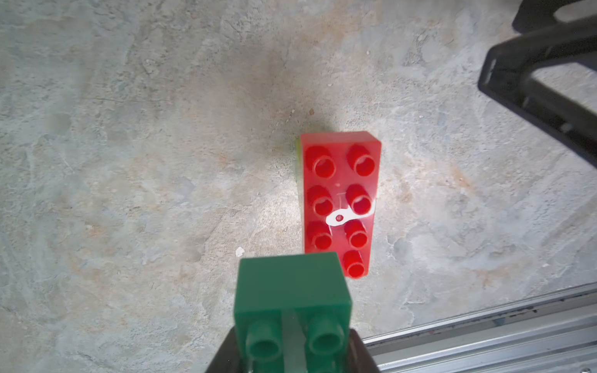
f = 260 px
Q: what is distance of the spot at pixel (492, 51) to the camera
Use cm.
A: 9.2 centimeters
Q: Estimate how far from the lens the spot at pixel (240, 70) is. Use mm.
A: 156 millimeters
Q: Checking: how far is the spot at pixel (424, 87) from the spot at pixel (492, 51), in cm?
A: 7.5 centimeters
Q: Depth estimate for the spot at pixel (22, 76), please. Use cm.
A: 15.0 centimeters
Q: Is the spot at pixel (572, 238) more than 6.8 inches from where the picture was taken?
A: yes
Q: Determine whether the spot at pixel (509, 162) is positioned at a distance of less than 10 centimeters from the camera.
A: no
